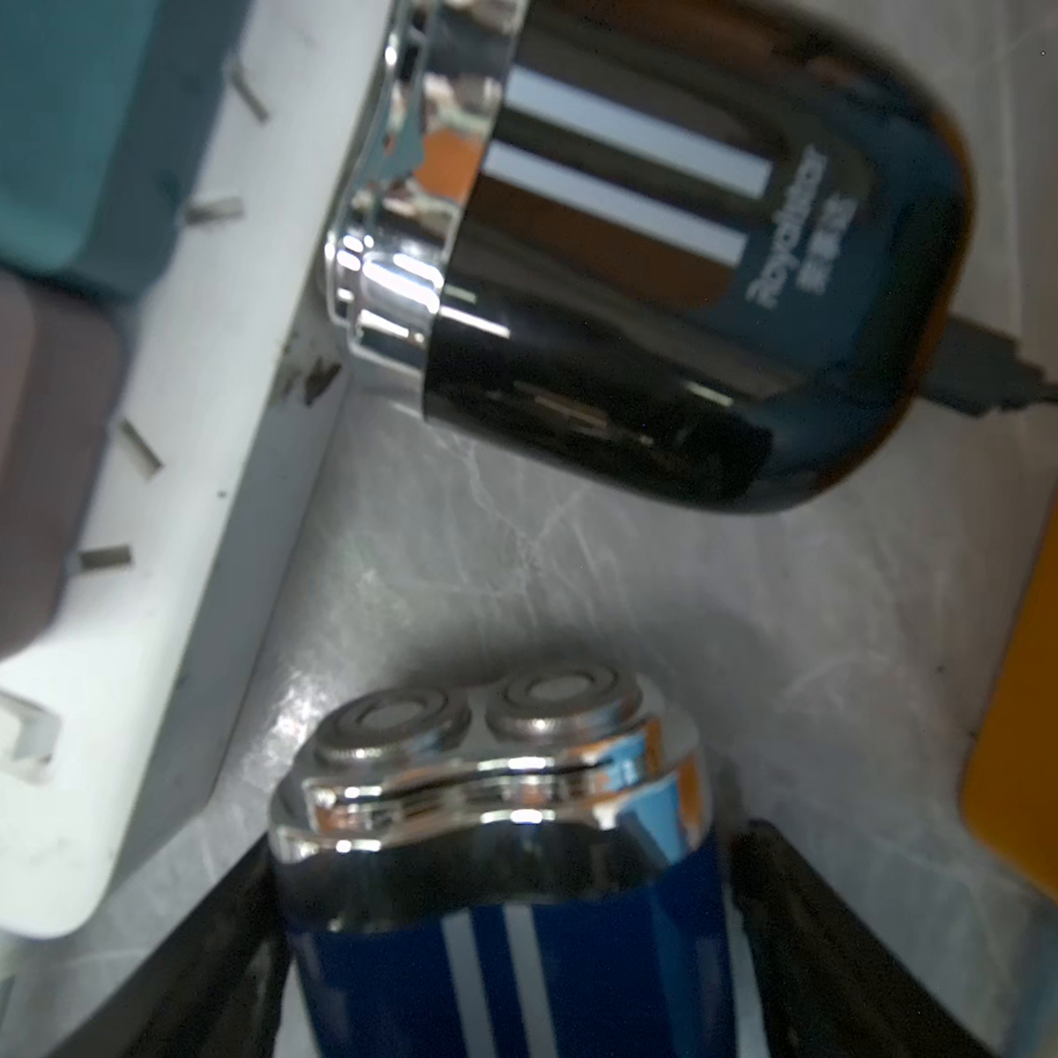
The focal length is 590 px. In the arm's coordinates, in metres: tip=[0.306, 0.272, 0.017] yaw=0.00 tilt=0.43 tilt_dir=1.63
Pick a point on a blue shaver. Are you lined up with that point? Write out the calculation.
Blue shaver: pixel (515, 962)
Where the gripper would land: (522, 855)
Gap right in the picture ≈ -0.001 m
Gap up in the picture ≈ 0.004 m
Picture right, in the arm's axes = (cos(yaw), sin(yaw)) = (cos(0.00), sin(0.00)) = (1.000, 0.000)
Picture up, in the arm's axes = (-sin(yaw), cos(yaw)) = (0.000, 1.000)
Move = gap right · picture right + gap up · picture up = -0.001 · (1.000, 0.000) + 0.004 · (0.000, 1.000) = (-0.001, 0.004) m
Target = tip + move = (0.306, 0.272) + (-0.001, 0.004) = (0.305, 0.276) m
Length of the move = √((-0.001)² + 0.004²) = 0.004 m
Lined up (within 0.02 m)? 0.004 < 0.02, so yes
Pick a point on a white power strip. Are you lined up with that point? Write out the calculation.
White power strip: pixel (203, 439)
Where the gripper would land: (522, 855)
Gap right in the picture ≈ -0.039 m
Gap up in the picture ≈ 0.060 m
Picture right, in the arm's axes = (cos(yaw), sin(yaw)) = (cos(0.00), sin(0.00)) = (1.000, 0.000)
Picture up, in the arm's axes = (-sin(yaw), cos(yaw)) = (0.000, 1.000)
Move = gap right · picture right + gap up · picture up = -0.039 · (1.000, 0.000) + 0.060 · (0.000, 1.000) = (-0.039, 0.060) m
Target = tip + move = (0.306, 0.272) + (-0.039, 0.060) = (0.267, 0.332) m
Length of the move = √((-0.039)² + 0.060²) = 0.072 m
Lined up (within 0.02 m)? 0.072 ≥ 0.02, so no
